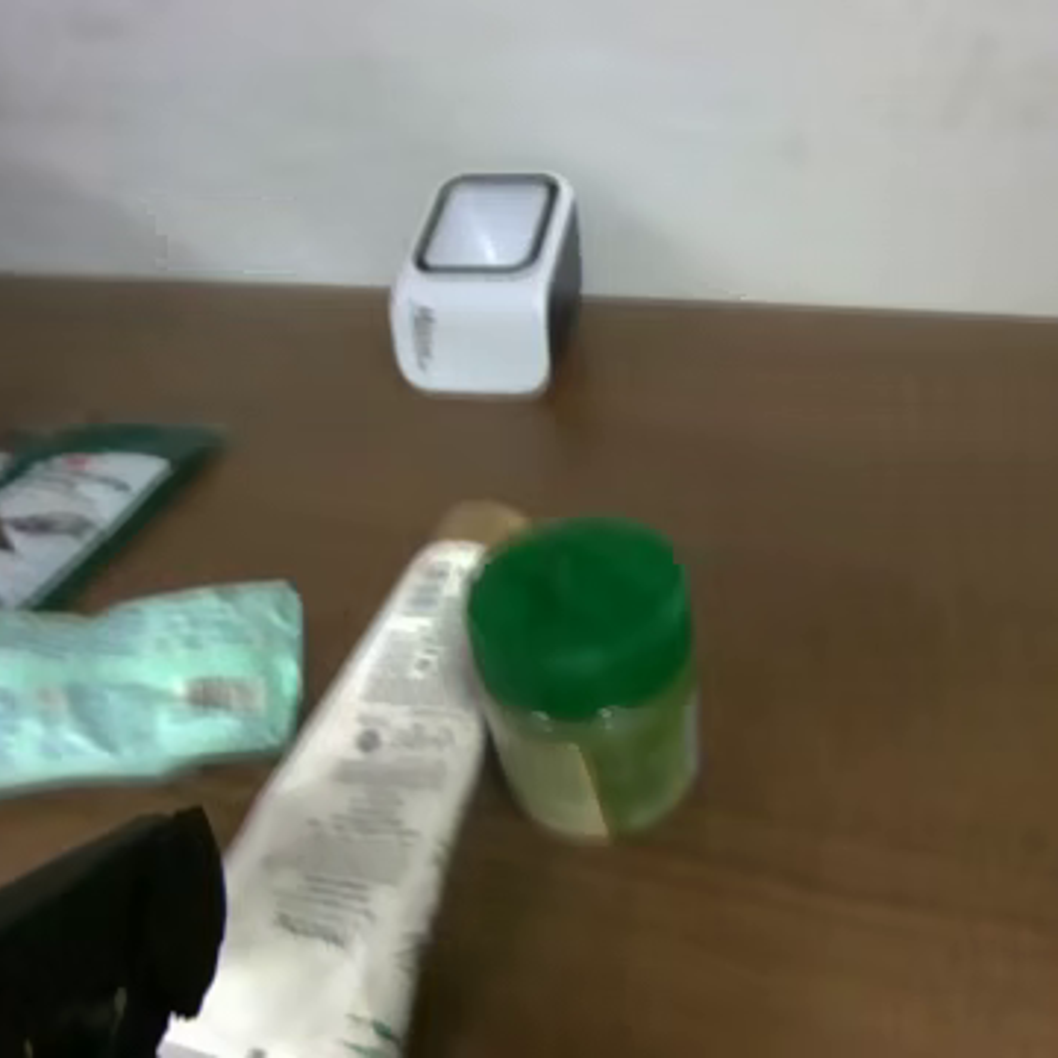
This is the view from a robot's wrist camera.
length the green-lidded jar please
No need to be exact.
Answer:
around 10 centimeters
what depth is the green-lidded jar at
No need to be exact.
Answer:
around 27 centimeters
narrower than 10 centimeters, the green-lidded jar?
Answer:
yes
